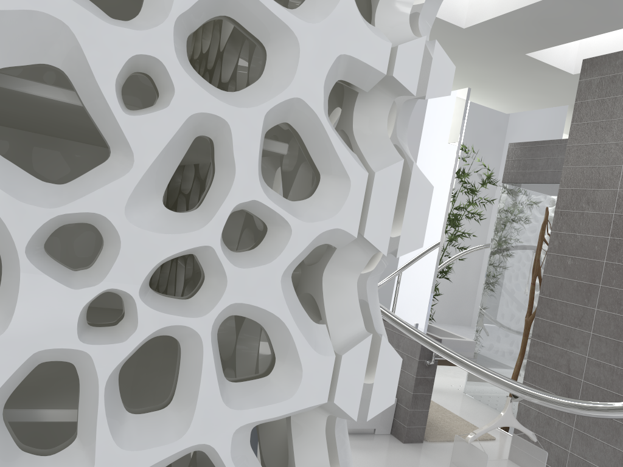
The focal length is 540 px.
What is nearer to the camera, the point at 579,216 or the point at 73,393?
the point at 73,393

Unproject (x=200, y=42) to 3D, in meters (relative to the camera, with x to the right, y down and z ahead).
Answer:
(-0.48, -0.83, 2.33)

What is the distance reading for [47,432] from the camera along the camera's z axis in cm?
156

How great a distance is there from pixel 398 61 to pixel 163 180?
1.36 feet

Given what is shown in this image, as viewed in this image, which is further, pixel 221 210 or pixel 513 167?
pixel 513 167

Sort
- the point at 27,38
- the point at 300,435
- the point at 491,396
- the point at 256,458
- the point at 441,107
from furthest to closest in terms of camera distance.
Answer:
the point at 491,396
the point at 441,107
the point at 300,435
the point at 256,458
the point at 27,38

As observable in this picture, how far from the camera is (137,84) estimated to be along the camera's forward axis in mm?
1578

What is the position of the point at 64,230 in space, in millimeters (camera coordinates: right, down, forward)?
(-701, -9, 1529)

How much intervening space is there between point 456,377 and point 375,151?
7.08m

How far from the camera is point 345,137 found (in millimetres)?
1005

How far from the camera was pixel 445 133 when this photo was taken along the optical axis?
14.5ft

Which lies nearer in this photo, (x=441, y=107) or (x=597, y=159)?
(x=597, y=159)

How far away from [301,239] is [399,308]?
3.92 meters

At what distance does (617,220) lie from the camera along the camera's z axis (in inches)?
116

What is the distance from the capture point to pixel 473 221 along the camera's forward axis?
41.2 feet

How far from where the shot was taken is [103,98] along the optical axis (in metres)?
0.68

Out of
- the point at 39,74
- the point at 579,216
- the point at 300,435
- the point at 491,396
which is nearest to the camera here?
the point at 300,435

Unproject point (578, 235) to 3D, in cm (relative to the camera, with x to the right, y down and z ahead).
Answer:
(155, 1, 313)

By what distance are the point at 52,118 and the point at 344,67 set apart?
1.91 ft

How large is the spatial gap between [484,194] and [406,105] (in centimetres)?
1232

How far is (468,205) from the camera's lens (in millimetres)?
8525

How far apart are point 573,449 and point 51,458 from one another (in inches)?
117

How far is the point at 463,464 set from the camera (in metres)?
2.34
